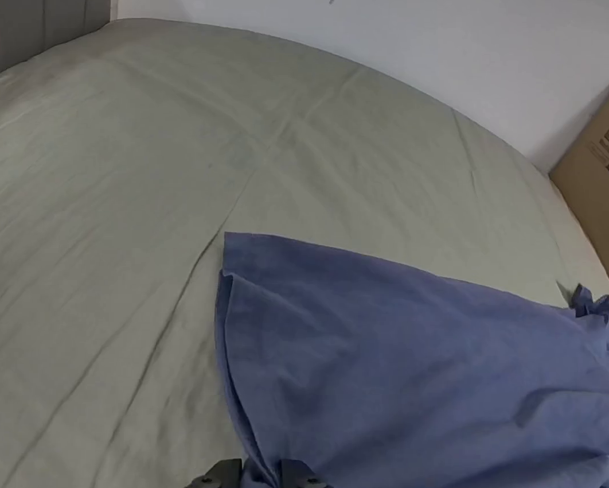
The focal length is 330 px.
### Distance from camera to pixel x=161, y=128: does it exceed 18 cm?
Yes.

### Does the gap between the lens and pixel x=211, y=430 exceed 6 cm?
Yes.

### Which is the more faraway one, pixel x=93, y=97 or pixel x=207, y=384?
Pixel x=93, y=97 is deeper.

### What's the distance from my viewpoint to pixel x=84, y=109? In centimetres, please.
The depth is 30.8 cm.

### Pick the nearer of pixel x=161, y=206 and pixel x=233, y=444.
The closer one is pixel x=233, y=444.

